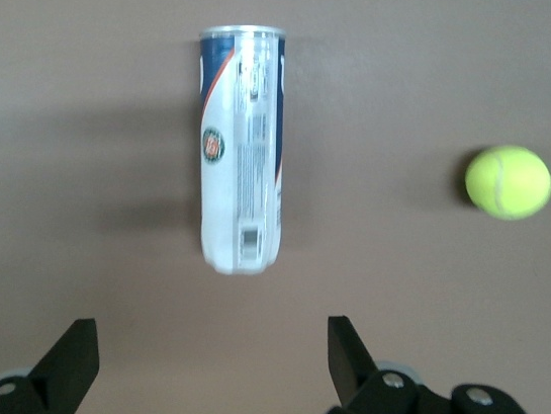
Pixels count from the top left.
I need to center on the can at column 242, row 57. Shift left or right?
right

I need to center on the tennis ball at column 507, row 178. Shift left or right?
right

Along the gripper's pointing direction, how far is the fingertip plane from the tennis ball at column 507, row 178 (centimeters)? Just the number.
18.2

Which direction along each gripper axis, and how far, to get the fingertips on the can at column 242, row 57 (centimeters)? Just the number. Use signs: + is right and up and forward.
(1.5, 13.7, 15.2)

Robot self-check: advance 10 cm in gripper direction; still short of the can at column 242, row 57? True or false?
True

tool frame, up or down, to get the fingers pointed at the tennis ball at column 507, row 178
up

